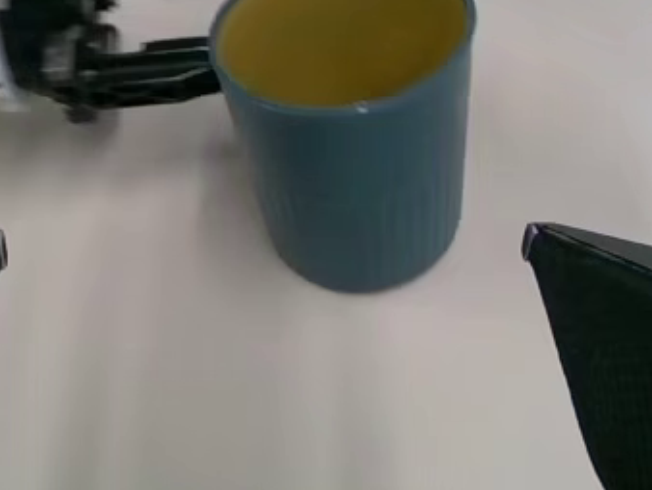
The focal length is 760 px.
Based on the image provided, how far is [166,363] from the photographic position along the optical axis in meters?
0.266

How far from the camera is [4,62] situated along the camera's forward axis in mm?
265

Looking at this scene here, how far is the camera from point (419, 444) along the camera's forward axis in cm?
24.1

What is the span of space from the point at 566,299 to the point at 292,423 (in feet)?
0.537

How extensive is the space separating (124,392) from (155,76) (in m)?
0.114

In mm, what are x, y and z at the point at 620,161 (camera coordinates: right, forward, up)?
(111, 303, 33)

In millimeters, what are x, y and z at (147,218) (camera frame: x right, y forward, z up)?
(-73, 306, 11)

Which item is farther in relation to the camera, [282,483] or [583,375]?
[282,483]

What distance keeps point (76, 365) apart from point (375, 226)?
4.62 inches

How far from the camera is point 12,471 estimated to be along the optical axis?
0.244 meters

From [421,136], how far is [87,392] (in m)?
0.143

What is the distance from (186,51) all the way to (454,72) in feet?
0.353

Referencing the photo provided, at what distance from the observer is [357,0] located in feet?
0.819

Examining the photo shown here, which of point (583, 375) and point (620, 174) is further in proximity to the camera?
point (620, 174)

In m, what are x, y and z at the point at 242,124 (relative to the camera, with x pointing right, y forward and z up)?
(-0.025, 0.225, 0.036)

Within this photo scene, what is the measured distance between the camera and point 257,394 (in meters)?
0.256

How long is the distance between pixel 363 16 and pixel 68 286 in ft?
0.492

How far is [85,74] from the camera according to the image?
0.896ft

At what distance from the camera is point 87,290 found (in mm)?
286

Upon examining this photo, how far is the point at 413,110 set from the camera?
8.28 inches
